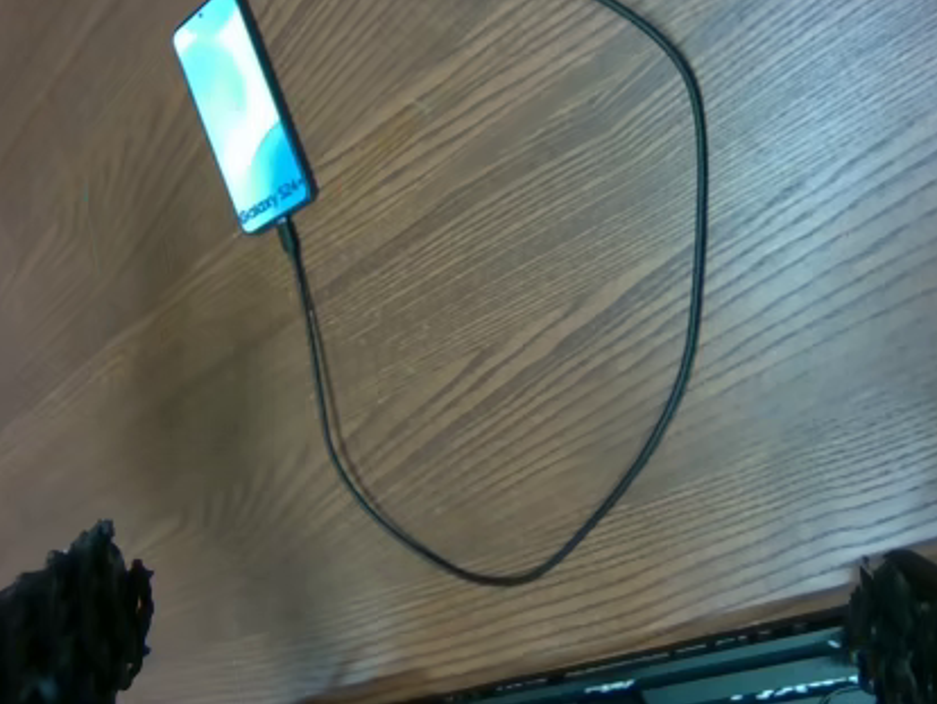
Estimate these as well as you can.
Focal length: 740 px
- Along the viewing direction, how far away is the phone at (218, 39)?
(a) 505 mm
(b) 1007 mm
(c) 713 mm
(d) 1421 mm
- (a) 505 mm
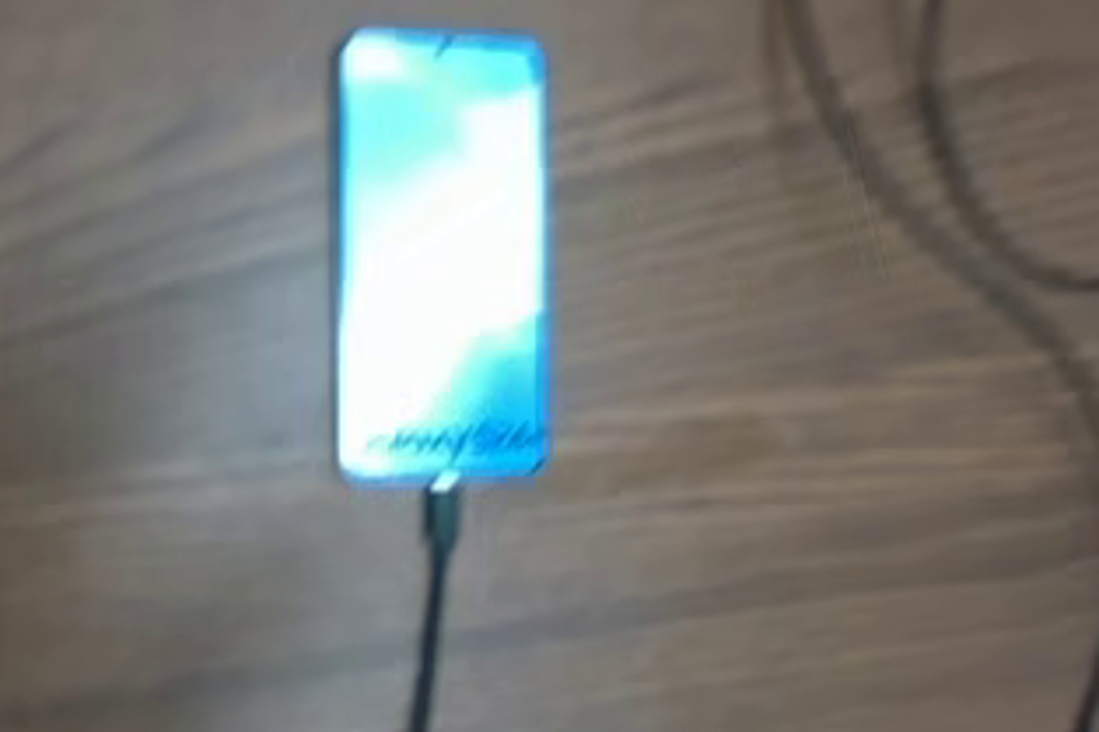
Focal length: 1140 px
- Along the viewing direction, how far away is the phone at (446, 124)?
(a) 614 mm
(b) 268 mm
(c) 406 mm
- (c) 406 mm
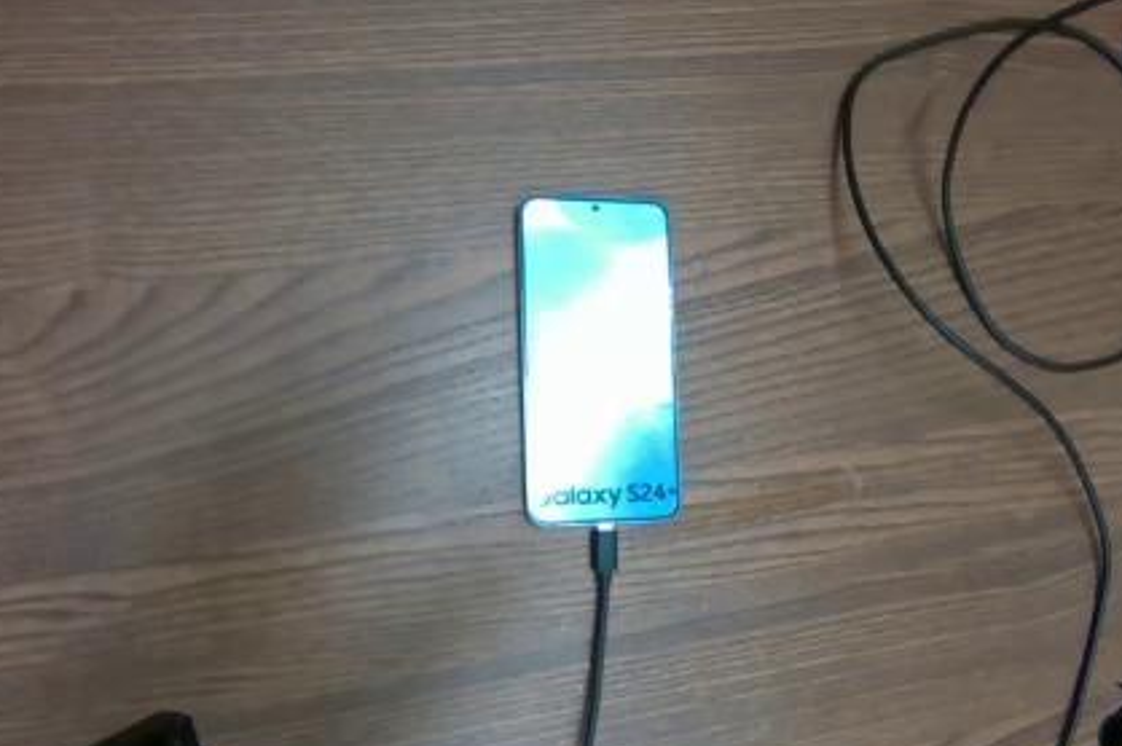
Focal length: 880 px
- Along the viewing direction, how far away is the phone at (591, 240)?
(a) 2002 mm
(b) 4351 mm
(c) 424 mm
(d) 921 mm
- (c) 424 mm
